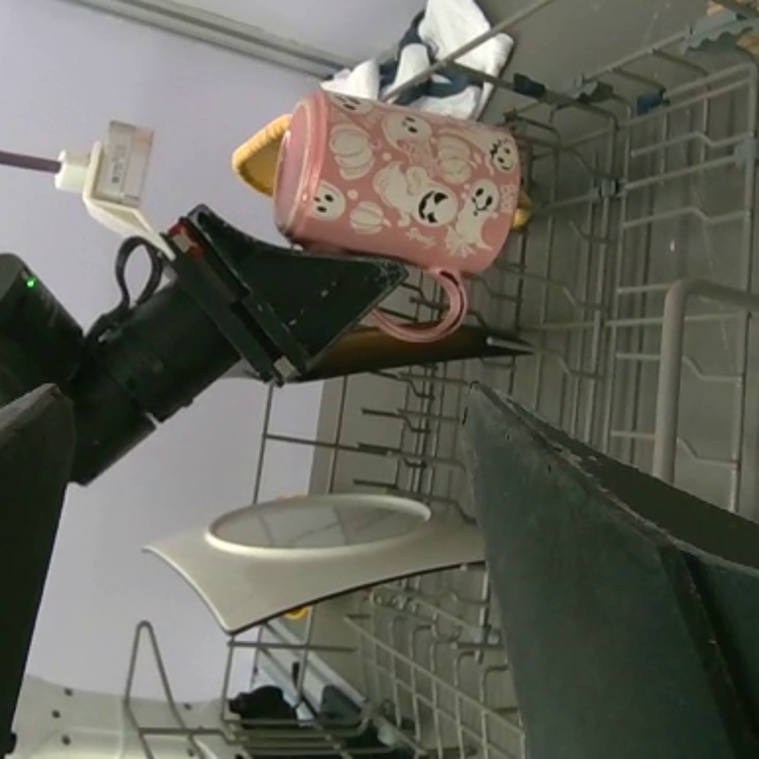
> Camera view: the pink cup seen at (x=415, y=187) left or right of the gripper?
It's right for the pink cup seen at (x=415, y=187).
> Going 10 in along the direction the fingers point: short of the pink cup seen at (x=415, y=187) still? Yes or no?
No
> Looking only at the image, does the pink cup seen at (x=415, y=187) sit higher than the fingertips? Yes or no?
Yes.
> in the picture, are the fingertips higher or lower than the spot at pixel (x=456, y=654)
The fingertips are higher in the picture.
